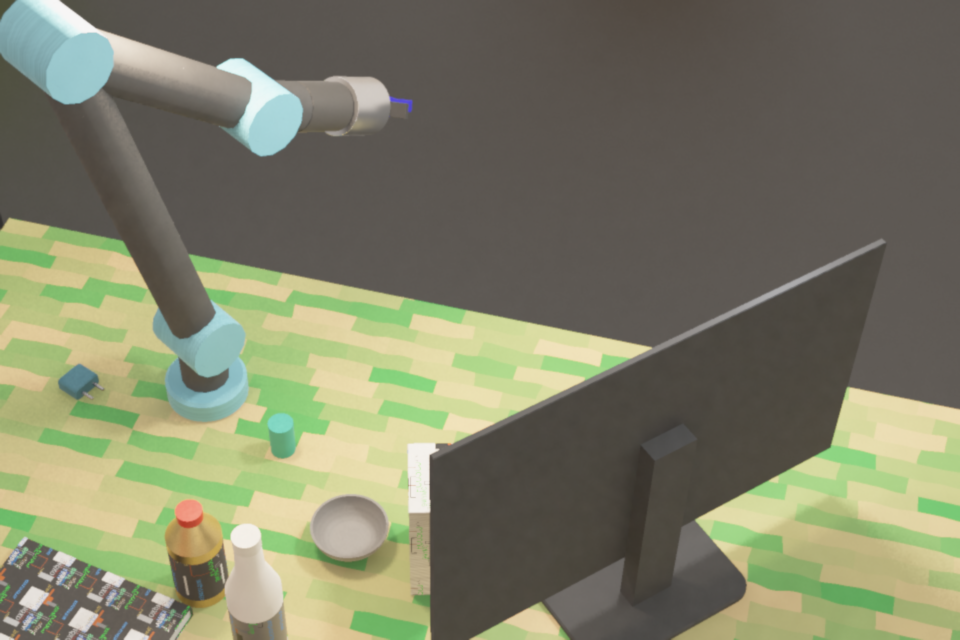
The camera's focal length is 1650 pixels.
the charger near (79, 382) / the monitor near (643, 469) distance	0.78 meters
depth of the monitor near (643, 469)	1.73 meters
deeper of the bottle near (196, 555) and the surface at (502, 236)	the surface at (502, 236)
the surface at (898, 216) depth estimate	3.31 meters
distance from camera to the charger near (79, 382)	2.10 meters
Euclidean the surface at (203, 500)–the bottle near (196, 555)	0.18 meters
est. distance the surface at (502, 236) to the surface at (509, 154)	0.24 meters
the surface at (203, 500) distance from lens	2.01 meters
